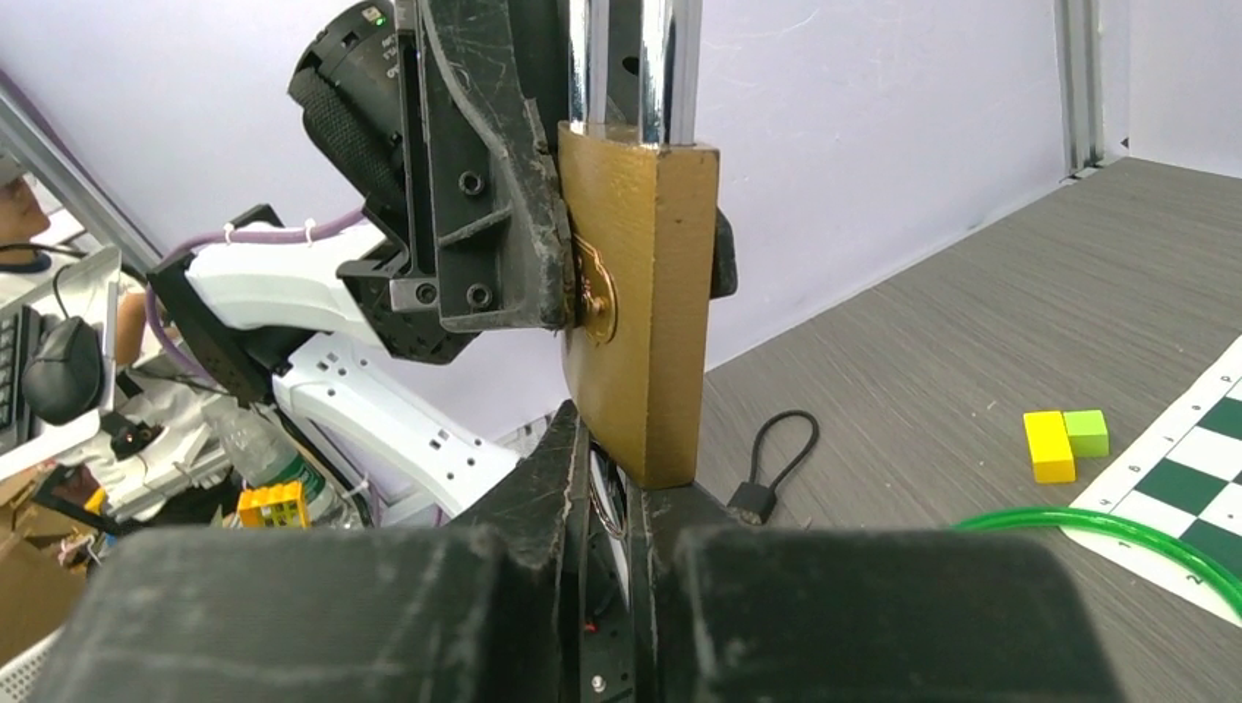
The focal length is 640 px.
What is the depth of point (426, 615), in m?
0.036
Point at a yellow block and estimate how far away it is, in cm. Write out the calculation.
Position in the image: (1046, 423)
Edges: (1043, 411), (1056, 482)
Apparent size = sqrt((1056 - 1043)**2 + (482 - 411)**2) = 72 px
Physical size ~ 5.4 cm
Depth = focal length * physical size / apparent size = 640 * 5.4 / 72 = 48.0 cm
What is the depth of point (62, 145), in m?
0.570
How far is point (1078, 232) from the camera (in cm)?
67.3
